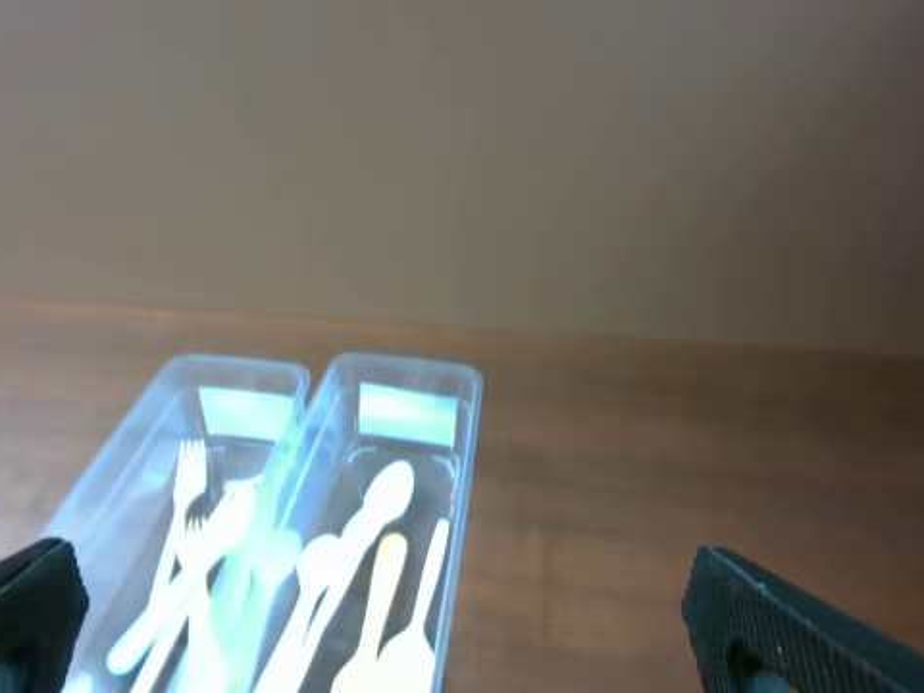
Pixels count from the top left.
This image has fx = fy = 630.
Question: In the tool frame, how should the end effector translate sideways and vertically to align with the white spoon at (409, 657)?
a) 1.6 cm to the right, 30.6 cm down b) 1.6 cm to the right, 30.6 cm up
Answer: a

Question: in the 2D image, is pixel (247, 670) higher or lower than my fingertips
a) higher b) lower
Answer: b

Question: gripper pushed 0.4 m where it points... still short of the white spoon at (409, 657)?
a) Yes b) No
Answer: b

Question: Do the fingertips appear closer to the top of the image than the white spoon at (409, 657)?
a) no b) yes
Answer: b

